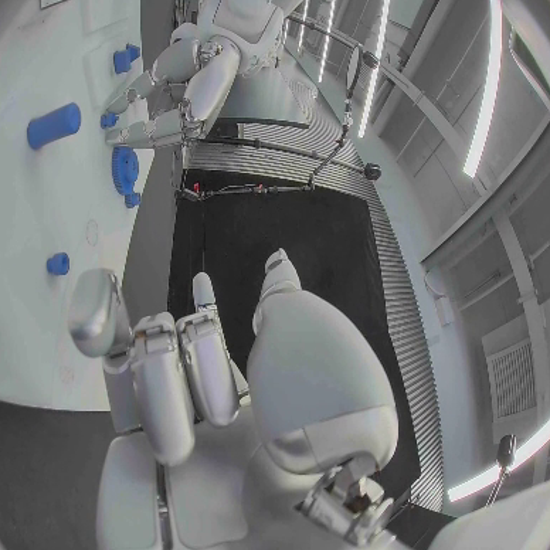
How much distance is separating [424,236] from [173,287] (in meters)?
2.554

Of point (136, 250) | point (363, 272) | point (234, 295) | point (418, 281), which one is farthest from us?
point (418, 281)

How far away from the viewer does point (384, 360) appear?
1.054 m

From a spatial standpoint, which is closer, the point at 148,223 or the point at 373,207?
the point at 148,223

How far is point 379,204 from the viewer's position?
1.680 meters

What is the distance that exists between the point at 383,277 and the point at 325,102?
7.751 ft

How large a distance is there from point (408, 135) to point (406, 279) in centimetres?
209.6

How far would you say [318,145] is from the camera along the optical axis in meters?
1.824

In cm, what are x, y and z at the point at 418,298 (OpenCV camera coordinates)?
(128.5, 14.5, 143.1)

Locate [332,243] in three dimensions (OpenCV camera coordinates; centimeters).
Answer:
(36.7, -16.4, 118.9)

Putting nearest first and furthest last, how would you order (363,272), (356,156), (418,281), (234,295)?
(234,295), (363,272), (418,281), (356,156)

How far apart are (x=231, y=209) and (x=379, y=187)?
68.33 inches

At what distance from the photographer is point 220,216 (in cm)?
101.7

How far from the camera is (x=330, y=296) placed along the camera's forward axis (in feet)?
3.468

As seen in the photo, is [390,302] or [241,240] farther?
[390,302]

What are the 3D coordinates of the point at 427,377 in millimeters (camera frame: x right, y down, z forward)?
(1219, 620, 1151)

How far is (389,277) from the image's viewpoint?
4.442 ft

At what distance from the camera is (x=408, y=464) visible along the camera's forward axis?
2.701 feet

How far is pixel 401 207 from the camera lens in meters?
1.947

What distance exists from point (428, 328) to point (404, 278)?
427 mm

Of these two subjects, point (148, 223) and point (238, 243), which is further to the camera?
point (238, 243)

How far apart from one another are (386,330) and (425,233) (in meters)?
1.537

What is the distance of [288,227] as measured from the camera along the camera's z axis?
1.123m
